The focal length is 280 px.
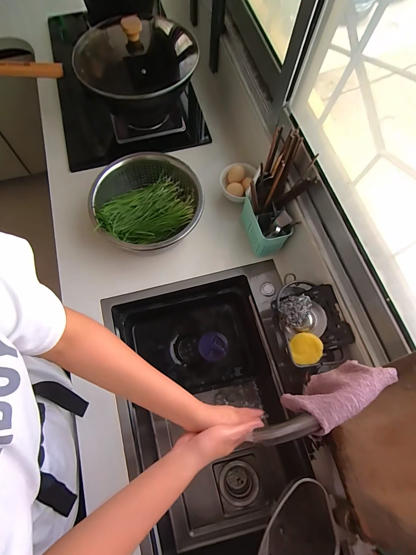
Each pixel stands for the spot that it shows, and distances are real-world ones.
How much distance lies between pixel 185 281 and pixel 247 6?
2.289ft

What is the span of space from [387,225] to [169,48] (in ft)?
2.674

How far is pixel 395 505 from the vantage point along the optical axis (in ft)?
1.385

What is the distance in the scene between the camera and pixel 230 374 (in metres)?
0.741

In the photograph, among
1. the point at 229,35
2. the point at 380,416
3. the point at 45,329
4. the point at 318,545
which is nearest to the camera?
the point at 45,329

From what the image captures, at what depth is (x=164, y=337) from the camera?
788 millimetres

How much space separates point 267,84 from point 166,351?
78.1cm

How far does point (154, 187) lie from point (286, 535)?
88.3 cm

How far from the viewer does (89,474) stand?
0.510 metres

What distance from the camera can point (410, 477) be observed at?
16.03 inches

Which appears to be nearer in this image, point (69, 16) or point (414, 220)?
point (414, 220)

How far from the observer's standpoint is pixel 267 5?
0.753m

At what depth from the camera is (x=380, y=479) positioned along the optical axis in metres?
0.448

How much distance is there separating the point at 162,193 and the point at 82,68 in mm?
424

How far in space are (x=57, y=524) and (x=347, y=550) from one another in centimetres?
54.0

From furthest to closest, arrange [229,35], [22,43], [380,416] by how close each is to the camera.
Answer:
[22,43]
[229,35]
[380,416]

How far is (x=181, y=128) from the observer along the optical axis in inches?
35.84

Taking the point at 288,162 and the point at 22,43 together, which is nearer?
the point at 288,162

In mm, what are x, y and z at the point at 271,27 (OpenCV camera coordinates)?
(157, -648, 809)

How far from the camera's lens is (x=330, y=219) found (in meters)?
0.590

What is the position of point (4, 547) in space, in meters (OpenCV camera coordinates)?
(-0.188, 0.250, 0.217)

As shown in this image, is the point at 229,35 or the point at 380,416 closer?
the point at 380,416

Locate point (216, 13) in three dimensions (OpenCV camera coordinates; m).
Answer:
(0.013, -0.739, 0.860)
